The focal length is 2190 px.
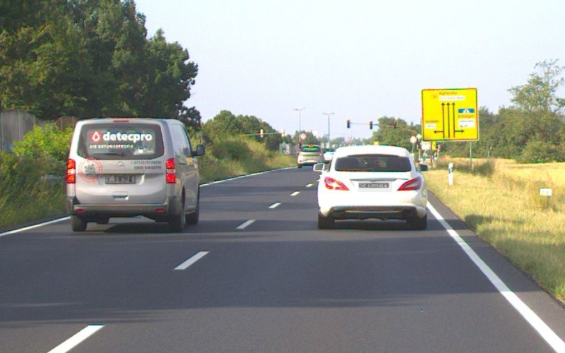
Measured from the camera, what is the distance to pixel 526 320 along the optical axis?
1891cm

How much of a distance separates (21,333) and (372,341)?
2861 millimetres

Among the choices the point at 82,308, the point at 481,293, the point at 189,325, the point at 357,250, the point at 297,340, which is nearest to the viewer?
the point at 297,340

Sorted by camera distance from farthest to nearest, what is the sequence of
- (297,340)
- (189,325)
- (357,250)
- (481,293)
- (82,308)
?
(357,250)
(481,293)
(82,308)
(189,325)
(297,340)

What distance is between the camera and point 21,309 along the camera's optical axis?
1986cm

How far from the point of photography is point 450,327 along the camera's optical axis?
60.0 feet

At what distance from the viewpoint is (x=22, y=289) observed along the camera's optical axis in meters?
22.7

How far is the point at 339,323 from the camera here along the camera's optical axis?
18524 mm

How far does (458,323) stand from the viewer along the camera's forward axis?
60.8 feet

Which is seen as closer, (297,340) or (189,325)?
(297,340)

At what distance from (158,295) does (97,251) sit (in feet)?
26.7

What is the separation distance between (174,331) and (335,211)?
18.9m

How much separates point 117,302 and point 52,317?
5.52 feet

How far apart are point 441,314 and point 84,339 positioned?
3953mm

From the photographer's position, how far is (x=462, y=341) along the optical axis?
655 inches

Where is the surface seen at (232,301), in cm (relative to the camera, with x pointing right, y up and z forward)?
(-47, -119, 2106)

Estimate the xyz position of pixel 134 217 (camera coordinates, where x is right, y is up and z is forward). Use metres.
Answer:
(-2.35, -0.65, 35.02)

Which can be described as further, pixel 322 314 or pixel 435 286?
pixel 435 286

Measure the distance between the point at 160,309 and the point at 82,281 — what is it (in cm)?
413

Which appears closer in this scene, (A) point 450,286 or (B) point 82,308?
(B) point 82,308

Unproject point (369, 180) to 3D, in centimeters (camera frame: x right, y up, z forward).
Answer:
(143, -7, 3597)

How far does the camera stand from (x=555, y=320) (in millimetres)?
18570

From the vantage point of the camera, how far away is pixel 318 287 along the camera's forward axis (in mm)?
23160
